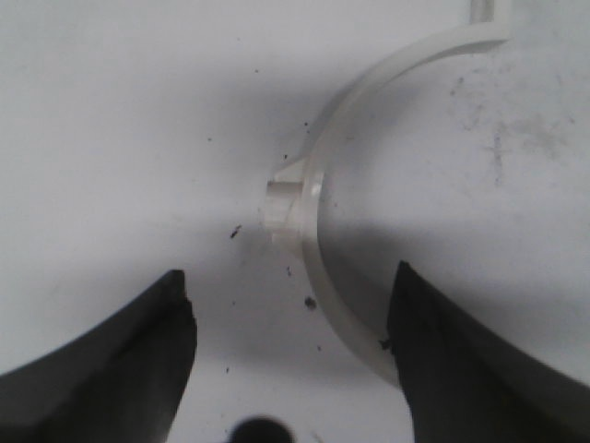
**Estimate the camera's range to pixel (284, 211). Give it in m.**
0.163 m.

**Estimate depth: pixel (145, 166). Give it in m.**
That's 0.165 m.

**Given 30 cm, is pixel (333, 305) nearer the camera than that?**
yes

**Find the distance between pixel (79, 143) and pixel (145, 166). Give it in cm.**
Around 2.5 cm, point to point.

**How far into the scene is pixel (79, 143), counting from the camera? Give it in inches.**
The camera is 6.5 in from pixel (79, 143).

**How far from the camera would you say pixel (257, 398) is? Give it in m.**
That's 0.171 m.

